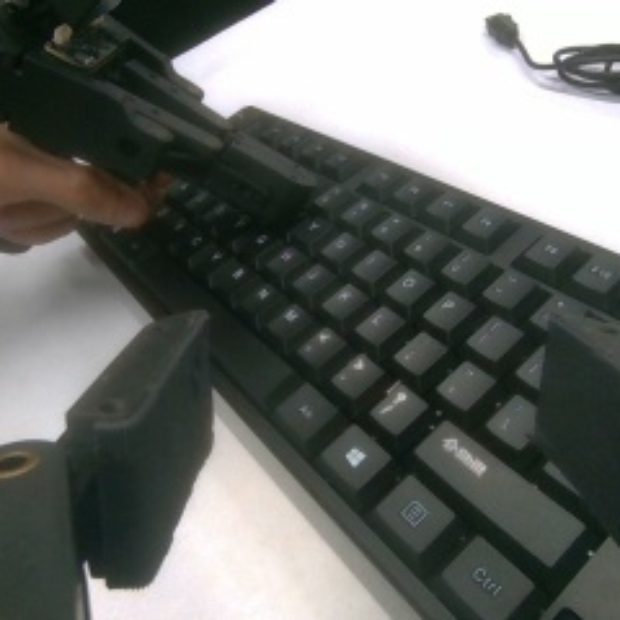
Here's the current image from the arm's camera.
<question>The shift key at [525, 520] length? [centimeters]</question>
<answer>around 4.4 centimeters</answer>
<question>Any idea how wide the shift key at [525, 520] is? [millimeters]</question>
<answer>around 15 millimeters</answer>
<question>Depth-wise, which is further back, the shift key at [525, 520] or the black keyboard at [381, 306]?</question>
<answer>the black keyboard</answer>
